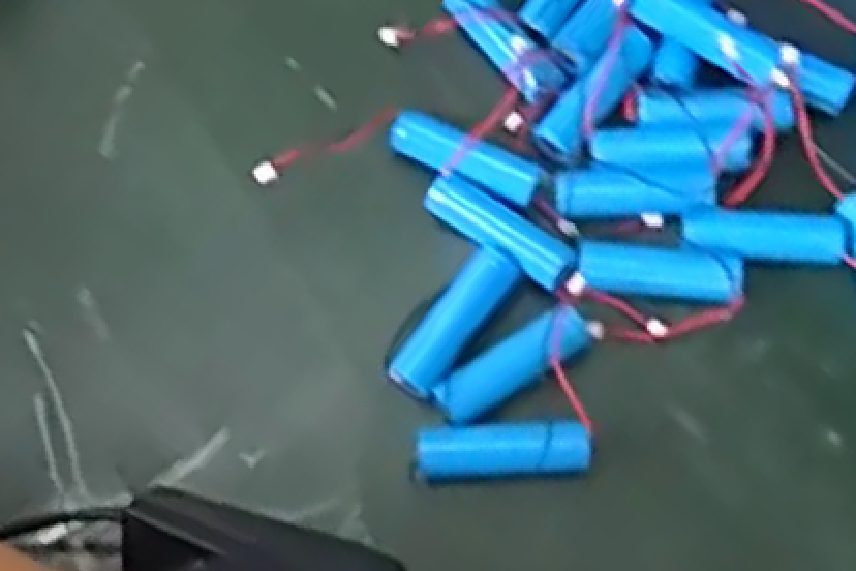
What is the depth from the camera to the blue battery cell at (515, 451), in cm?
37.7
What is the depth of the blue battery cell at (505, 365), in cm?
38.6
